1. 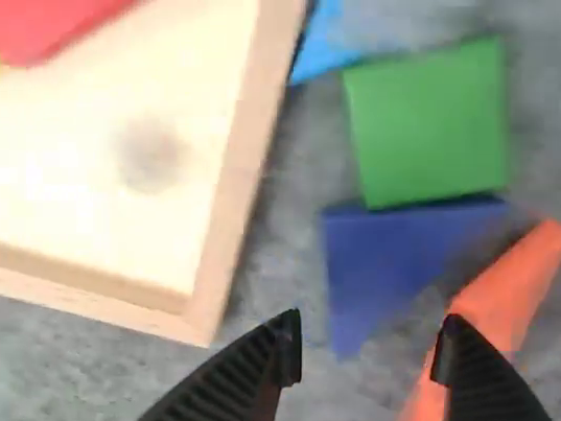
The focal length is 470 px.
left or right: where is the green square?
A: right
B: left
A: right
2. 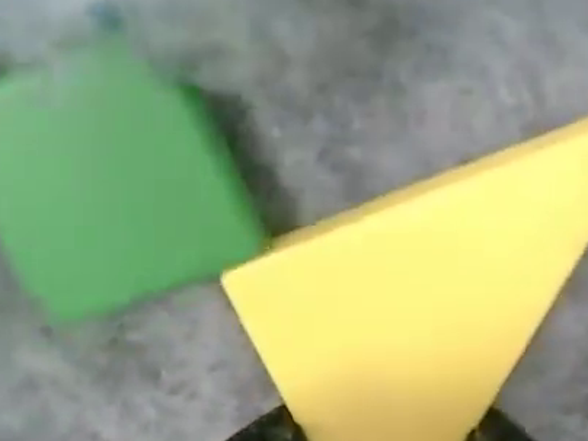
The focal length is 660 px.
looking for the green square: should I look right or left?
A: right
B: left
B: left
